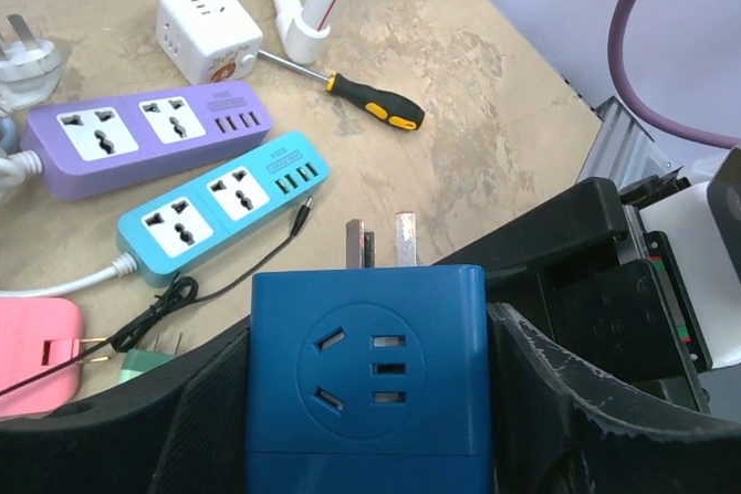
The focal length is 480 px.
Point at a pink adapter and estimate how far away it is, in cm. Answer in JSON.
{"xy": [17, 334], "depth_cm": 26.7}
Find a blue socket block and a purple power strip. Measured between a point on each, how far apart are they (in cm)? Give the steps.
Blue socket block: at (368, 399), depth ≈ 10.9 cm
Purple power strip: at (111, 143), depth ≈ 29.4 cm
Gap in the image plane ≈ 20.1 cm
Depth gap = 29.4 - 10.9 = 18.5 cm
Straight-line distance = √(gap in the image plane² + depth gap²) = √(20.1² + 18.5²) = 27.3 cm
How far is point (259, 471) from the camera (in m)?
0.108
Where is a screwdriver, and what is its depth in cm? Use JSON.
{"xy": [397, 112], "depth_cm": 46.8}
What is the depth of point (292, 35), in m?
0.423
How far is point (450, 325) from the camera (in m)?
0.110
